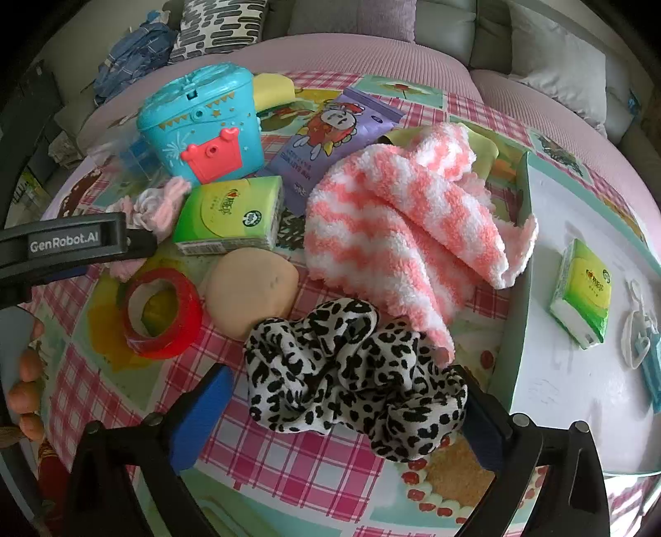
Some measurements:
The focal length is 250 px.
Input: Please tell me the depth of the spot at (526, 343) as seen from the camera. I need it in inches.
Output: Depth: 4.5in.
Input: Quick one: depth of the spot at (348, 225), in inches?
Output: Its depth is about 4.9in.
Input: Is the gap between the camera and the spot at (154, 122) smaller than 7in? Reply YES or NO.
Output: YES
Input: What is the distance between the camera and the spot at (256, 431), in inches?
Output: 4.1in or so.
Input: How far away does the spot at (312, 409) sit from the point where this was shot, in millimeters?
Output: 89mm from the camera.
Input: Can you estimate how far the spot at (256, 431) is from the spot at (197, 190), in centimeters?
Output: Somewhere around 14.8cm.
